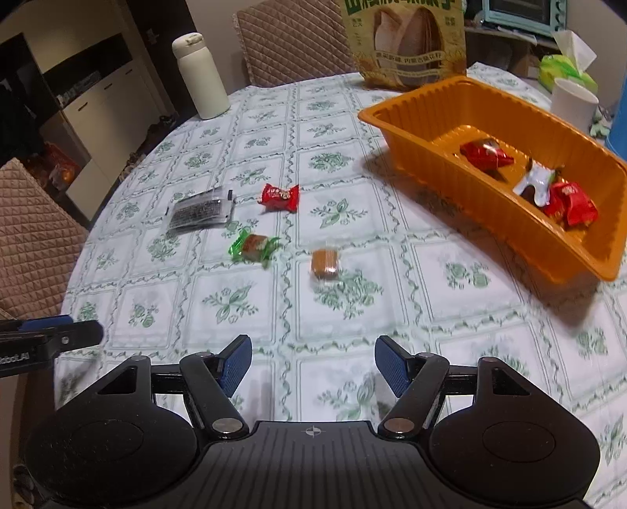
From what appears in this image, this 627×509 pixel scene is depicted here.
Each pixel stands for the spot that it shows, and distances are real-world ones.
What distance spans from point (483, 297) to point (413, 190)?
5.24 inches

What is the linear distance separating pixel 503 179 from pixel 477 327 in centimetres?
18.6

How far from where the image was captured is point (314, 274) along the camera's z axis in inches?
9.63

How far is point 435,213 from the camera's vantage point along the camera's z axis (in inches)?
10.13

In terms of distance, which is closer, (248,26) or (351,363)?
(351,363)

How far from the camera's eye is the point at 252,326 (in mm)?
229

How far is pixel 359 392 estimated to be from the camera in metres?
0.18

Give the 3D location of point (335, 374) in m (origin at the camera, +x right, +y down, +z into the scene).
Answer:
(0.016, 0.072, 0.195)

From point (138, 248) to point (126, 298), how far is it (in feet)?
0.24

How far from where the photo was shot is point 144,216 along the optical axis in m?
0.35

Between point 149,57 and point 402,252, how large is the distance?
132.10 inches

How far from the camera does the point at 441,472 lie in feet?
0.14

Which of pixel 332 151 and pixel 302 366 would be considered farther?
pixel 332 151

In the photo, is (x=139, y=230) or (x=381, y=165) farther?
(x=139, y=230)

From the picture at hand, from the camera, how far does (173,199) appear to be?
361mm

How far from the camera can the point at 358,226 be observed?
10.47 inches

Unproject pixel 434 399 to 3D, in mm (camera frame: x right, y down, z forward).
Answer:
(32, 33, 66)
